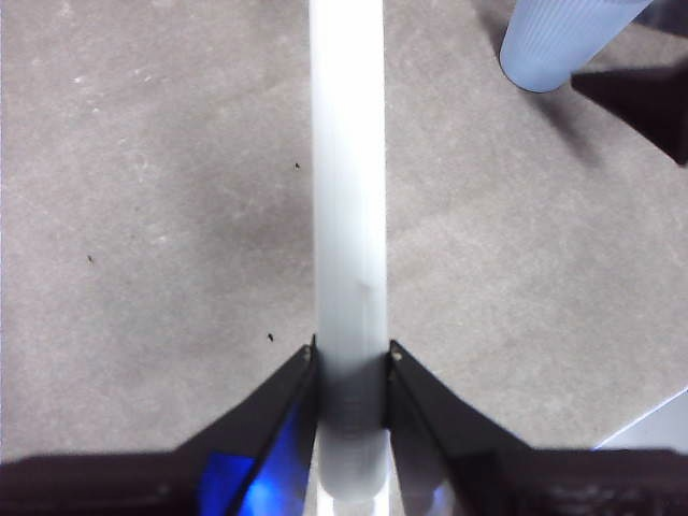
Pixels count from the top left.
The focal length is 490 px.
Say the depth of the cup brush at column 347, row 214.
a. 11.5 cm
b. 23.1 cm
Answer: a
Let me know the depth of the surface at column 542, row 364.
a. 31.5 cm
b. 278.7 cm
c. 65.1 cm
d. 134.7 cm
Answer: a
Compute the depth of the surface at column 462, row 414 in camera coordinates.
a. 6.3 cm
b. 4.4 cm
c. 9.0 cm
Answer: c
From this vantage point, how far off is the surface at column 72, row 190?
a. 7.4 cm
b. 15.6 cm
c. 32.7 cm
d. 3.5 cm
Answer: c
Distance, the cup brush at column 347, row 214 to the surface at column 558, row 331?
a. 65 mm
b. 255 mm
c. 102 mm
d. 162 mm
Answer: b
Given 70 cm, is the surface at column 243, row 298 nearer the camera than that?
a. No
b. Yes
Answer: b
